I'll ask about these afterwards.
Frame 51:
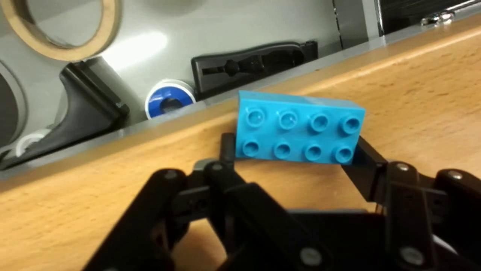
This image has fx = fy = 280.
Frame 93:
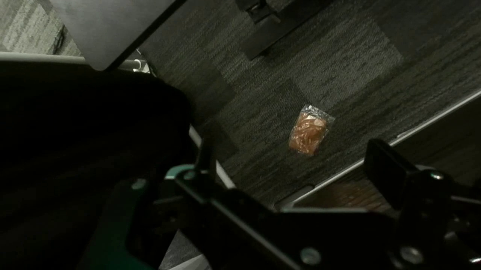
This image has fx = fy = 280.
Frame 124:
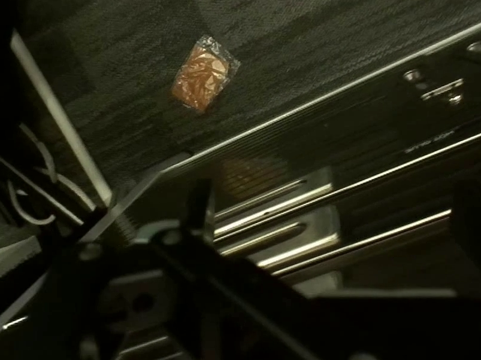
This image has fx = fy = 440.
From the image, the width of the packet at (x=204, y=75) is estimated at 127 mm.
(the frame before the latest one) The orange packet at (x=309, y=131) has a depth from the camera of 1085 mm.
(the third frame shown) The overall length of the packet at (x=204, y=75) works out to 187 mm.
